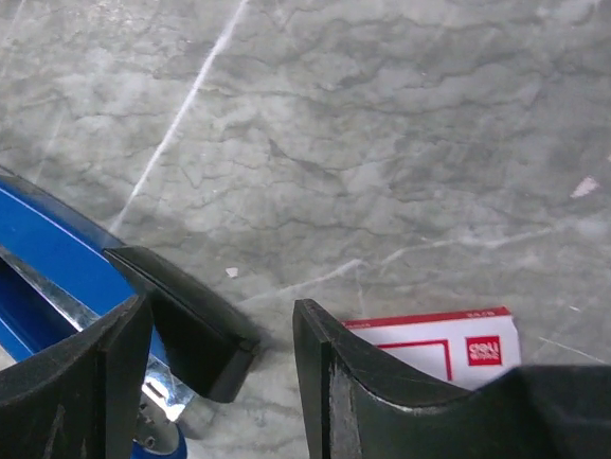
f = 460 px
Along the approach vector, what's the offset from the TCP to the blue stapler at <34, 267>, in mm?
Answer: 19
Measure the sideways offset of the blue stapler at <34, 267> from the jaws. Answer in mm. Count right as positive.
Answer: -68
